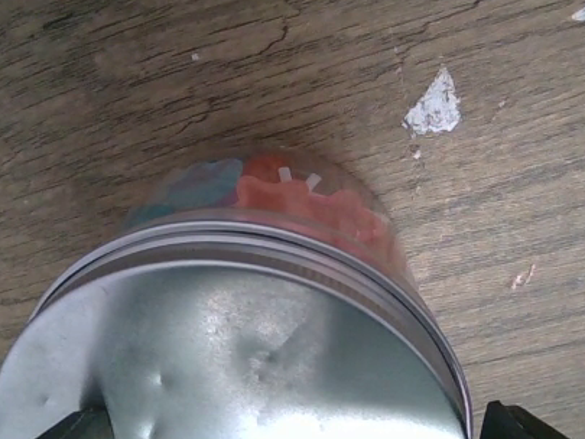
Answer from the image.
Which is closer: pixel [207, 435], pixel [109, 48]?
A. pixel [109, 48] B. pixel [207, 435]
B
Range to pixel [142, 91]?
A. 6.4 cm B. 13.9 cm
B
Checking: how far is pixel [272, 35] from my camera right now?
A. 25.7 cm B. 13.4 cm C. 49.0 cm D. 93.5 cm
B
Give the depth of pixel [406, 78] relative to the camera.
A. 13.8 cm B. 27.2 cm C. 7.0 cm D. 53.5 cm
A
Does pixel [499, 143] sit beyond the 30 cm mark from the camera?
A. Yes B. No
B
What's the z-distance of pixel [525, 98] from the camera?
A. 14.0 cm B. 7.4 cm
A
